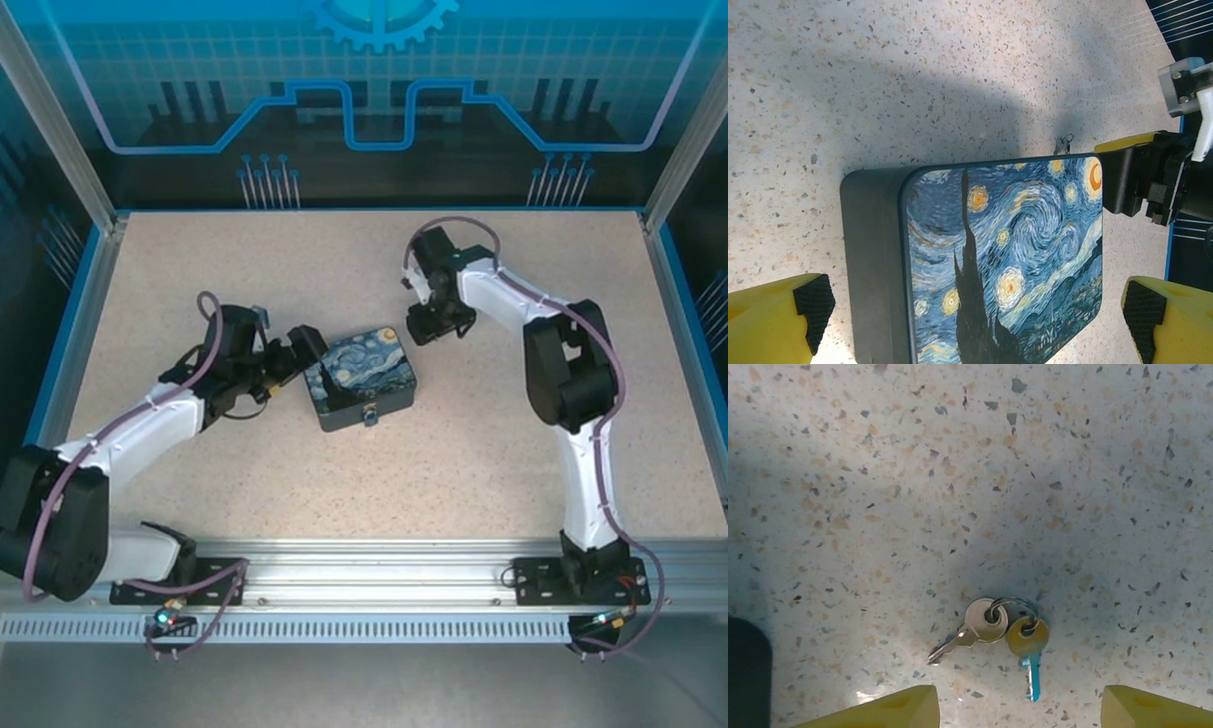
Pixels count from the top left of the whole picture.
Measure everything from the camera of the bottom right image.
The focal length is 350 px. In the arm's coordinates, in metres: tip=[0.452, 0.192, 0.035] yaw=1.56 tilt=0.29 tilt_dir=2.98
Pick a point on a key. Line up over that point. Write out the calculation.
Key: pixel (1000, 626)
Where the gripper would land: (1016, 666)
Gap right in the picture ≈ -0.005 m
Gap up in the picture ≈ 0.015 m
Picture right, in the arm's axes = (cos(yaw), sin(yaw)) = (cos(1.56), sin(1.56)) = (0.011, 1.000)
Picture up, in the arm's axes = (-sin(yaw), cos(yaw)) = (-1.000, 0.011)
Move = gap right * picture right + gap up * picture up = -0.005 * (0.011, 1.000) + 0.015 * (-1.000, 0.011) = (-0.015, -0.005) m
Goal = tip + move = (0.452, 0.192) + (-0.015, -0.005) = (0.437, 0.187) m
Distance to move = sqrt((-0.015)^2 + (-0.005)^2) = 0.016 m
Lined up already (within 0.02 m)? 0.016 < 0.02, so yes
